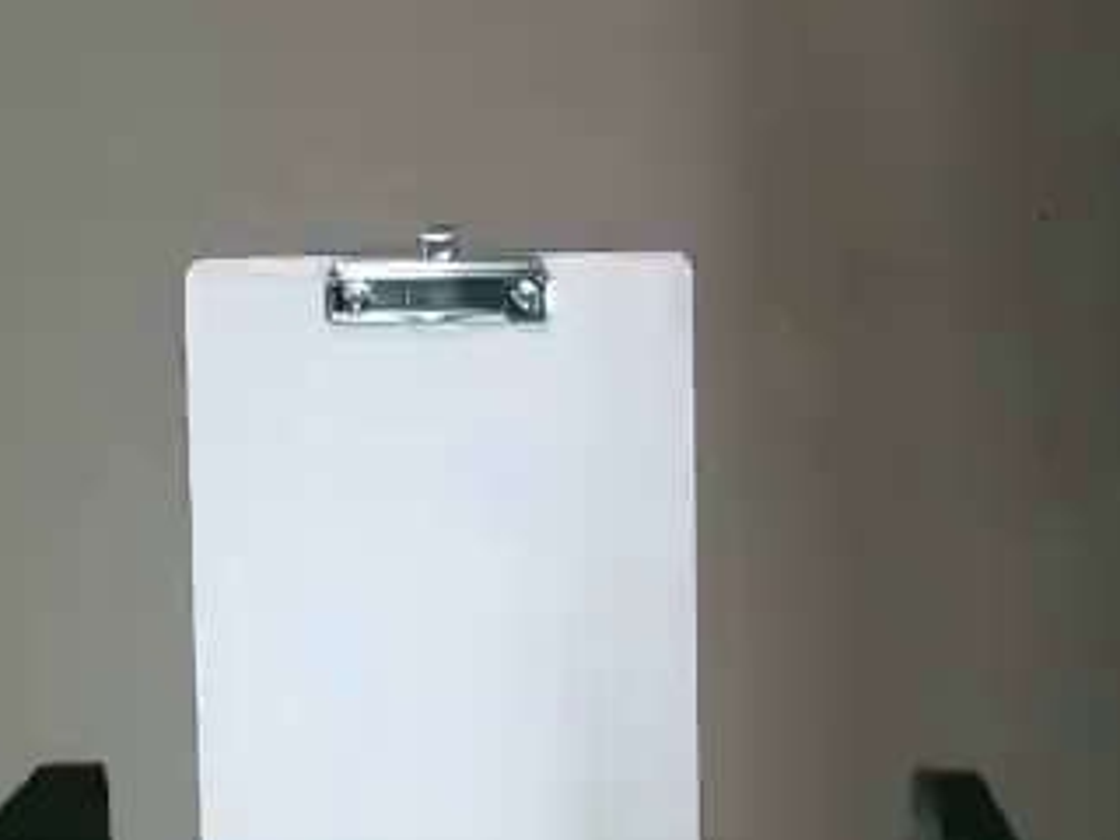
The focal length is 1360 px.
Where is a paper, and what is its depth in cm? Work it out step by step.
Position in the image: (442, 593)
Edge pixels: (192, 605), (693, 599)
Apparent size = sqrt((693 - 192)**2 + (605 - 599)**2) = 501 px
Physical size ~ 22.2 cm
Depth = focal length * physical size / apparent size = 1360 * 22.2 / 501 = 60.3 cm
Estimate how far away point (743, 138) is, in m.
0.60
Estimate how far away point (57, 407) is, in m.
0.60
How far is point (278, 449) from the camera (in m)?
0.60
